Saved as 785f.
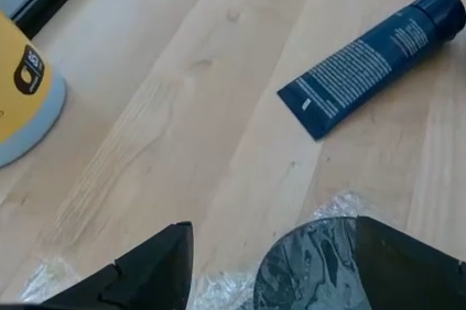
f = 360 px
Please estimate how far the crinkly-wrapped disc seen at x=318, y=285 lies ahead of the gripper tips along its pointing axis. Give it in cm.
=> 1.7 cm
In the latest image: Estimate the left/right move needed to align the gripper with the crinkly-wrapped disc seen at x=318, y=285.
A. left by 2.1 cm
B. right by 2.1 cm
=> B
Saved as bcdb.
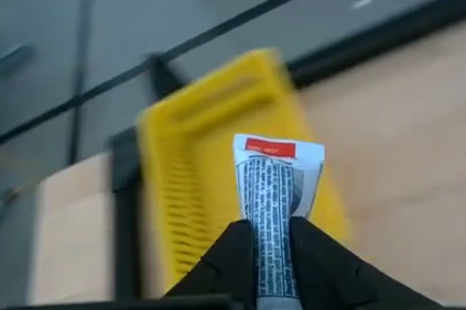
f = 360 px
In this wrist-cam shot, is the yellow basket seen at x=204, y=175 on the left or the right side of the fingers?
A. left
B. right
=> A
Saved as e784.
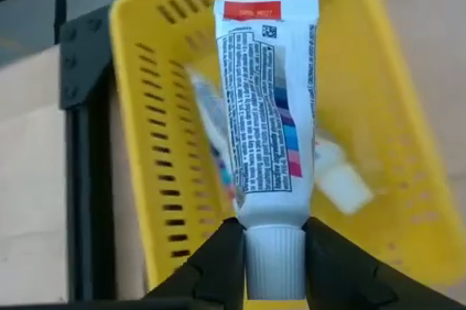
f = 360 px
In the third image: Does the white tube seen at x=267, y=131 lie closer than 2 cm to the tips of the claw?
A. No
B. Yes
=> A
